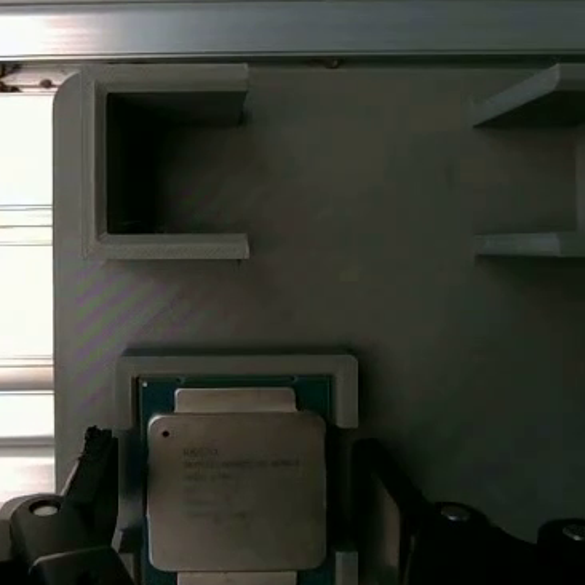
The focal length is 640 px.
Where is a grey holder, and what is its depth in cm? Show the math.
Pixel: (131, 106)
Edge pixels: (151, 66), (153, 258)
Size in pixels = √((153 − 151)² + (258 − 66)²) = 192 px
Real size ≈ 3.7 cm
Distance = focal length × real size / size in pixels = 640 × 3.7 / 192 = 12.3 cm
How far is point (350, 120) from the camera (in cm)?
16.1
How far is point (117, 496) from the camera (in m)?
0.14
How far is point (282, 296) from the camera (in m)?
0.16
